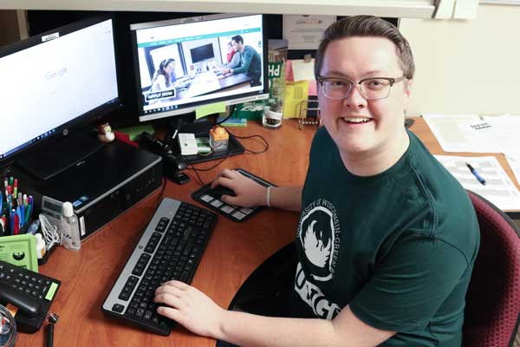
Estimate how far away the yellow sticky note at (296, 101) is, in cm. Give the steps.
Edge pixels: (297, 81), (294, 118)
Physical size ≈ 12.8 cm
Size in the image = √((297 − 294)² + (118 − 81)²) = 37 px
Focal length ≈ 570 px
Depth = focal length × physical size / size in the image = 570 × 12.8 / 37 = 197.2 cm
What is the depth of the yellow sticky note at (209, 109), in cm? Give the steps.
Edge pixels: (195, 113), (227, 105)
Physical size ≈ 10.5 cm
Size in the image = √((227 − 195)² + (113 − 105)²) = 33 px
Depth = focal length × physical size / size in the image = 570 × 10.5 / 33 = 181.4 cm
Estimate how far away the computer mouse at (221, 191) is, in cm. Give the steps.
Edge pixels: (210, 192), (235, 193)
Physical size ≈ 7.1 cm
Size in the image = √((235 − 210)² + (193 − 192)²) = 25 px
Depth = focal length × physical size / size in the image = 570 × 7.1 / 25 = 161.9 cm
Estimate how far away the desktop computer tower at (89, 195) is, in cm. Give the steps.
Edge pixels: (35, 203), (162, 167)
Physical size ≈ 34.3 cm
Size in the image = √((162 − 35)² + (203 − 167)²) = 132 px
Depth = focal length × physical size / size in the image = 570 × 34.3 / 132 = 148.1 cm
